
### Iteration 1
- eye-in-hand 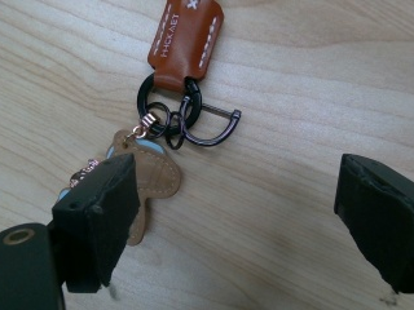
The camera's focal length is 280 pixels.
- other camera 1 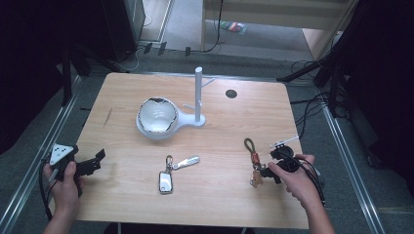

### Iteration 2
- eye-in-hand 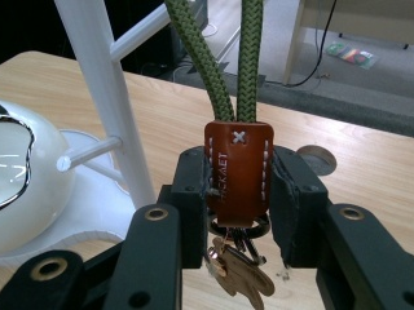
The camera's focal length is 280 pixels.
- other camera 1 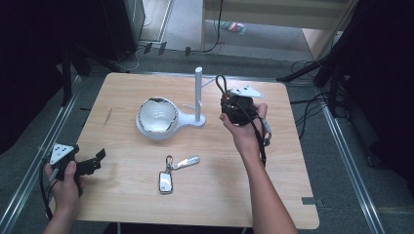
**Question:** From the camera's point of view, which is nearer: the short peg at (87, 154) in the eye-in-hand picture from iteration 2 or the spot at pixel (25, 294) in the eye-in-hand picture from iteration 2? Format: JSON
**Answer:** {"answer": "spot at pixel (25, 294) in the eye-in-hand picture from iteration 2"}

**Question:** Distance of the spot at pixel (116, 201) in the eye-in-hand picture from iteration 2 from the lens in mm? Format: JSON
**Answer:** {"answer_mm": 290}

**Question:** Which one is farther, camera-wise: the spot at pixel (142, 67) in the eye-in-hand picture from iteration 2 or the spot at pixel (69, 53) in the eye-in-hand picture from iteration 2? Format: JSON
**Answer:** {"answer": "spot at pixel (142, 67) in the eye-in-hand picture from iteration 2"}

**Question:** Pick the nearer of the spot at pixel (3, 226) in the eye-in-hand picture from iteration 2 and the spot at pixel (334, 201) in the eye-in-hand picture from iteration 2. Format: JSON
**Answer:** {"answer": "spot at pixel (3, 226) in the eye-in-hand picture from iteration 2"}

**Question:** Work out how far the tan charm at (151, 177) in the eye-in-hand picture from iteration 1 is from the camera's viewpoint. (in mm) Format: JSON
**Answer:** {"answer_mm": 120}

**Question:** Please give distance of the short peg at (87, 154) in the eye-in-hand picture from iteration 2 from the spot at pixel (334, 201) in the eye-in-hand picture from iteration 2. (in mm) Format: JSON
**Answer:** {"answer_mm": 254}

